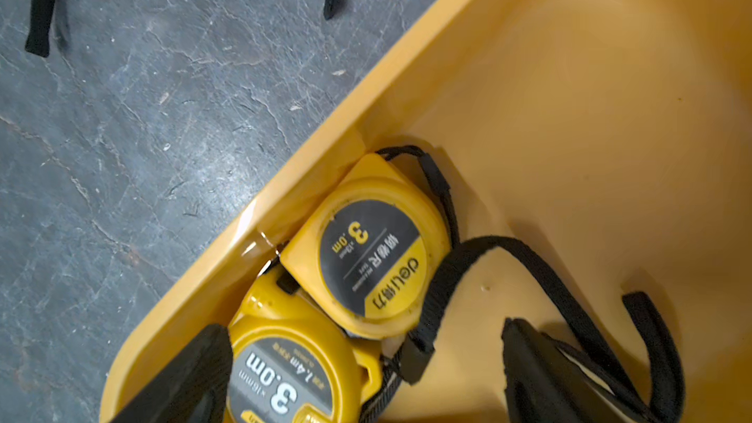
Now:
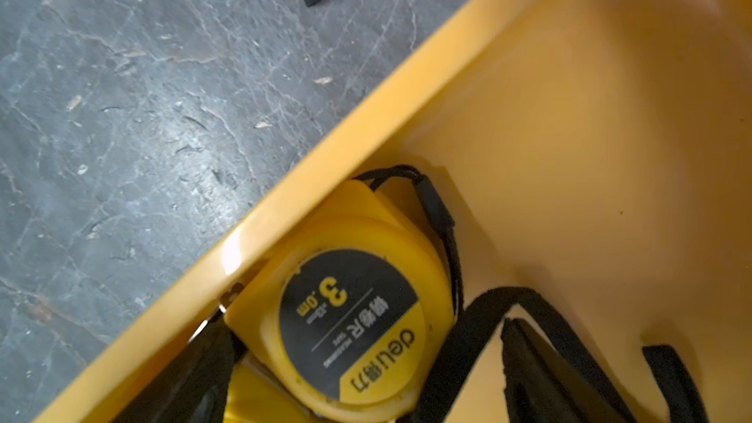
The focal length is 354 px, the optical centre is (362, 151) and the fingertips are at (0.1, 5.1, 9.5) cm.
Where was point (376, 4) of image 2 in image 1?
[375, 16]
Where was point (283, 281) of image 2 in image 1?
[322, 227]
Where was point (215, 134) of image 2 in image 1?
[261, 116]
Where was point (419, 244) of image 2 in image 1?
[419, 196]
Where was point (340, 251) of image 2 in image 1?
[362, 201]
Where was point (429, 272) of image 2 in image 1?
[428, 216]
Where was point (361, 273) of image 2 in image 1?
[377, 217]
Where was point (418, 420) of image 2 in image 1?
[422, 326]
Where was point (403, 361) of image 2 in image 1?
[411, 282]
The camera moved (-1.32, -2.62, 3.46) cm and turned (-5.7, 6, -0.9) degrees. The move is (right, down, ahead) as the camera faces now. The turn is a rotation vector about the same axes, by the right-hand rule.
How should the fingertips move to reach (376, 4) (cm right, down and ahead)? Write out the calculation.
In image 1: (375, 16)
Lens distortion: small
Corrected for the turn = (375, 16) rotated by (5.7, -6, 0.9) degrees = (340, -26)
Shift in x = 340 - 376 = -36 px
Pixels from centre = 340 - 362 = -22 px
Depth = (focal length * move right - pixels from centre * move ahead) / shift = (354 * (-1.32) - (-22) * 3.46) / (-36) = (-467.28 - (-76.12)) / (-36) = -391.16 / (-36) = 10.9 cm
Right of the camera ~ 0.4 cm
Down from the camera ~ -4.2 cm
Offset = (right, down, depth) - fingertips = (0.4, -4.2, 10.9) - (0.1, 5.1, 9.5) = (0.3, -9.3, 1.4) cm
Between the fingers? no
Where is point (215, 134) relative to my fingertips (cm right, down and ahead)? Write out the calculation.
In image 1: (261, 116)
Lens distortion: small
Corrected for the turn = (261, 116) rotated by (5.7, -6, 0.9) degrees = (218, 76)
Shift in y = 76 - 134 = -58 px
Pixels from centre = 76 - 151 = -75 px
Depth = (focal length * move down - pixels from centre * move ahead) / shift = (354 * (-2.62) - (-75) * 3.46) / (-58) = (-927.48 - (-259.5)) / (-58) = -667.98 / (-58) = 11.5 cm
Right of the camera = (x - centre x) * depth / focal length = (215 - 362) * 11.5 / 354 = -4.8 cm
Down from the camera = (y - centre y) * depth / focal length = (134 - 151) * 11.5 / 354 = -0.6 cm
Offset = (right, down, depth) - fingertips = (-4.8, -0.6, 11.5) - (0.1, 5.1, 9.5) = (-4.9, -5.7, 2.0) cm
Between the fingers? no
